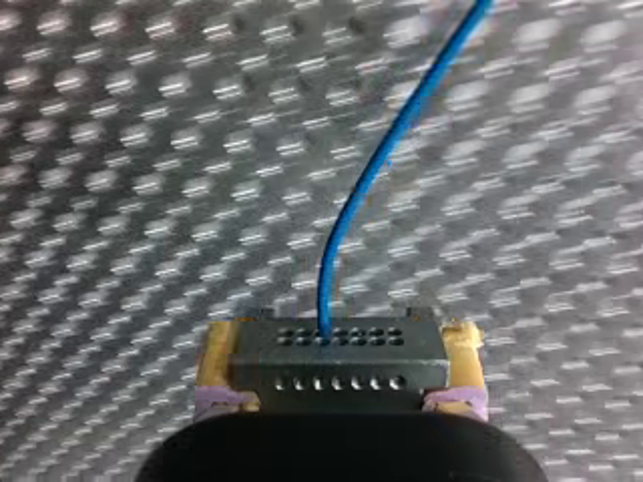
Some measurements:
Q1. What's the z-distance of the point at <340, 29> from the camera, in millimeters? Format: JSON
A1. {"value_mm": 196}

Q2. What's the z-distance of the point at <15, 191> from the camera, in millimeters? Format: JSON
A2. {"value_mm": 252}

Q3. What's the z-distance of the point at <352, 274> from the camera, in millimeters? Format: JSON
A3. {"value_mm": 243}

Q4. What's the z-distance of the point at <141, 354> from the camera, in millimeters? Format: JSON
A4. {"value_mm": 288}

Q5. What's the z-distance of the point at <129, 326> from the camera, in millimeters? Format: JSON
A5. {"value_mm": 280}

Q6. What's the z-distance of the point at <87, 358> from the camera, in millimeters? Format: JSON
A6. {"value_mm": 296}

